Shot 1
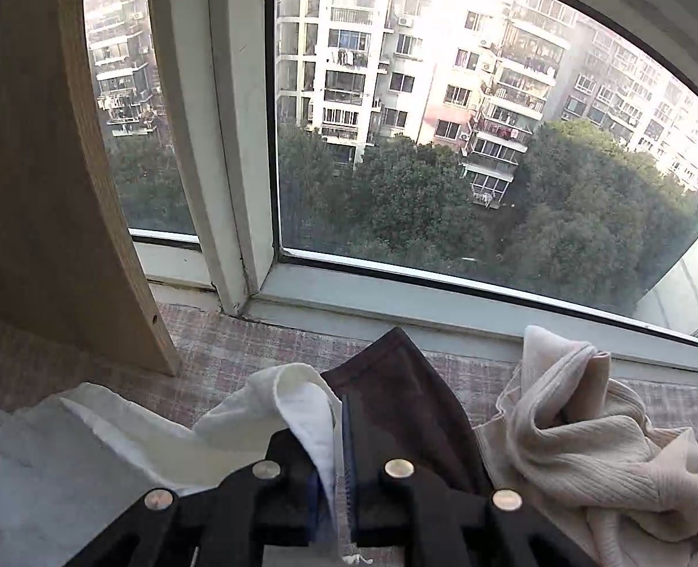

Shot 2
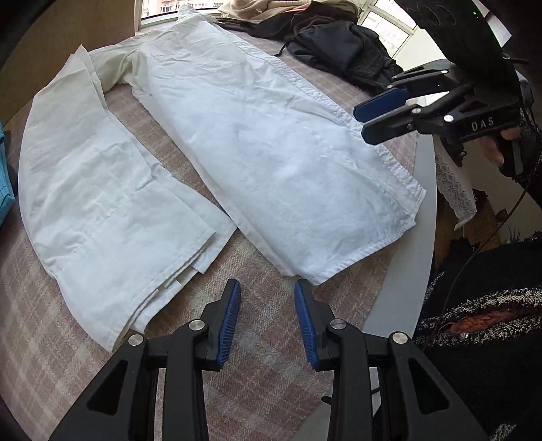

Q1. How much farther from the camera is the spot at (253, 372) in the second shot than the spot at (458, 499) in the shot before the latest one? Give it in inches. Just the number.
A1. 1.6

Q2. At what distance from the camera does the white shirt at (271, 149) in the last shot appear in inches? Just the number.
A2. 6.3

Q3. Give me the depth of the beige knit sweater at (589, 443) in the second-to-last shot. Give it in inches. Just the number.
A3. 7.8

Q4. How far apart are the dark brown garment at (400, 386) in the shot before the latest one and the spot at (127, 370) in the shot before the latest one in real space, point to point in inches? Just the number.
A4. 10.2

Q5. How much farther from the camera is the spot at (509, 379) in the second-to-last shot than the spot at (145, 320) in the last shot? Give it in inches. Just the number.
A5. 9.3

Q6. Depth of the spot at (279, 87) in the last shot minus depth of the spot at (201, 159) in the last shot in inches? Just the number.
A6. 2.7

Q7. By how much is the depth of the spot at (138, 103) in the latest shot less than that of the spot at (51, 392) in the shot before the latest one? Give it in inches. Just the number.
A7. 3.9

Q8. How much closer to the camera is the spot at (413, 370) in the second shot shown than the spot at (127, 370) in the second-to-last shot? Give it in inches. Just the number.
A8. 9.3

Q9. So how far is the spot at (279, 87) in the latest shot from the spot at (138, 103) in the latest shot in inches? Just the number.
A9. 6.4

